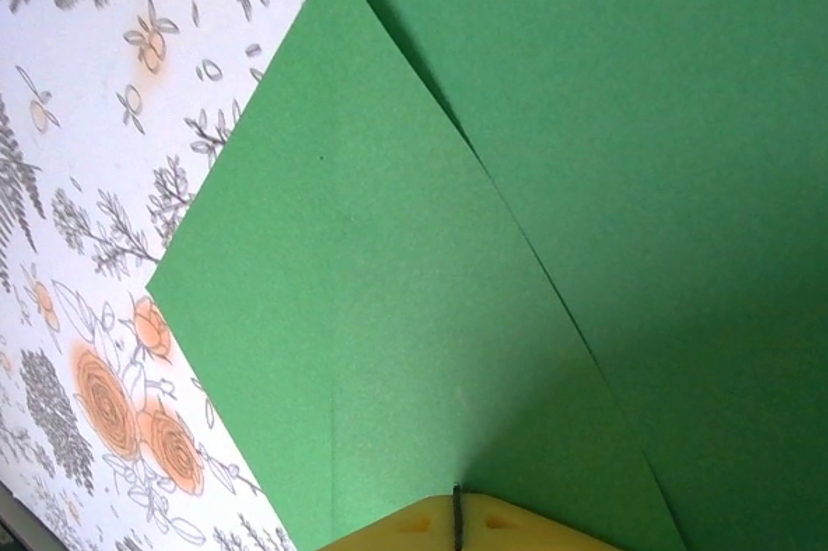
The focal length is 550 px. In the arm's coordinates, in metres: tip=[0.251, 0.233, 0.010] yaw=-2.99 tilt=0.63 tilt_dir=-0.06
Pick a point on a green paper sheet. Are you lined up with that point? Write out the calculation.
Green paper sheet: pixel (374, 329)
Spot straight below the gripper: (463, 517)
Error right in the image ≈ -0.017 m
Error up in the image ≈ 0.032 m
Image right, in the arm's axes = (cos(yaw), sin(yaw)) = (cos(-2.99), sin(-2.99)) = (-0.989, -0.151)
Image up, in the arm's axes = (-sin(yaw), cos(yaw)) = (0.151, -0.989)
Move = error right * image right + error up * image up = -0.017 * (-0.989, -0.151) + 0.032 * (0.151, -0.989) = (0.022, -0.029) m
New position = tip + move = (0.251, 0.233) + (0.022, -0.029) = (0.273, 0.204) m
Length of the move = sqrt(0.022^2 + (-0.029)^2) = 0.036 m
Lined up (within 0.02 m)? 0.036 >= 0.02, so no
